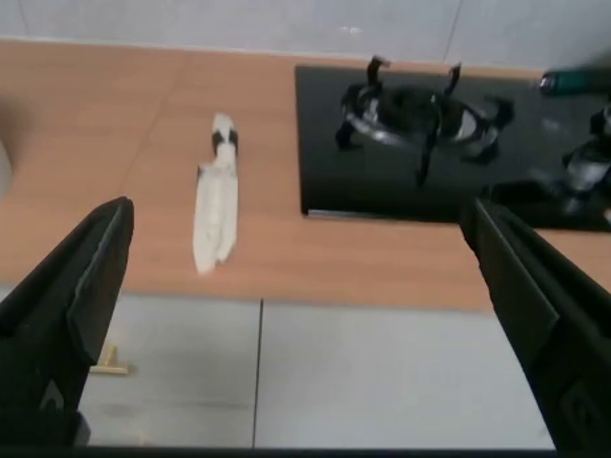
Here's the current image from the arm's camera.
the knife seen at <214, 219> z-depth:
39 centimetres
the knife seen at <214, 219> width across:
4 centimetres
